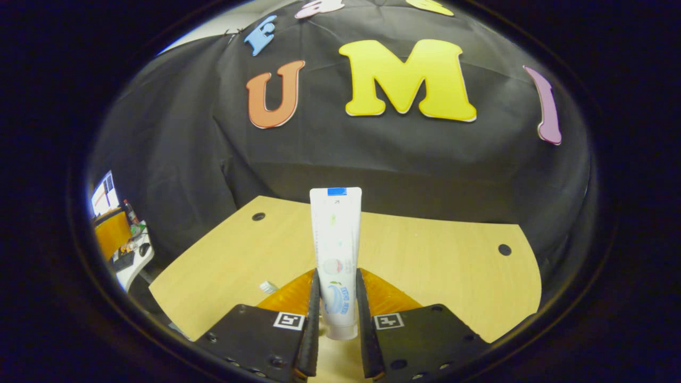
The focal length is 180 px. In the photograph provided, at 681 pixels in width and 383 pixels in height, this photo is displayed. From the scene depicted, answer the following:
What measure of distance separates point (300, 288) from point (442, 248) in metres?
0.390

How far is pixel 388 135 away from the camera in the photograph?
43.1cm

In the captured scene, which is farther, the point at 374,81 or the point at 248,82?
the point at 248,82

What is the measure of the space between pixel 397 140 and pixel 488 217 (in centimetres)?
40.3

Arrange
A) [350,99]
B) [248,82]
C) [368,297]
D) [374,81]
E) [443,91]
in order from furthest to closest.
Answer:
1. [248,82]
2. [350,99]
3. [374,81]
4. [443,91]
5. [368,297]

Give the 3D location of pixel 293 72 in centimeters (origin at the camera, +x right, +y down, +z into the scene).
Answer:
(-17.2, -50.6, 44.0)

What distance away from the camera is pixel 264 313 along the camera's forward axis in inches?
2.43

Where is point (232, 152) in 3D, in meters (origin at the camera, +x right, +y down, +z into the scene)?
(-0.540, -0.245, 0.699)

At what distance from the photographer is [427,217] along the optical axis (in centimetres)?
49.1

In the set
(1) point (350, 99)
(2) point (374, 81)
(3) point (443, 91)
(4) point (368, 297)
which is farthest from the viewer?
(1) point (350, 99)

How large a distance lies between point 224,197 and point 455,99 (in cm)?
105.9

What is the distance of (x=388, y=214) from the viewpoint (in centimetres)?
54.2

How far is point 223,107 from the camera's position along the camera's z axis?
0.605m

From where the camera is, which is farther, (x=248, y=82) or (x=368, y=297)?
(x=248, y=82)

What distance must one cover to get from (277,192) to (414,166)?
534 millimetres

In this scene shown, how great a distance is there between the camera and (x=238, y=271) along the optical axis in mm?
338

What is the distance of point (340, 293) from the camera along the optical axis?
0.115 metres

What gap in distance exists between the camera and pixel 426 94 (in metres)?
0.331

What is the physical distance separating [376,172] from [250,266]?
1.490ft

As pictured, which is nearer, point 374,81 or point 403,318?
point 403,318

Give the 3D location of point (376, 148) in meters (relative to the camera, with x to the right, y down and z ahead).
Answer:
(0.099, -0.153, 0.460)

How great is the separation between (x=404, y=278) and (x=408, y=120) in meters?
0.433

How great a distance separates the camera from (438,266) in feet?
1.027
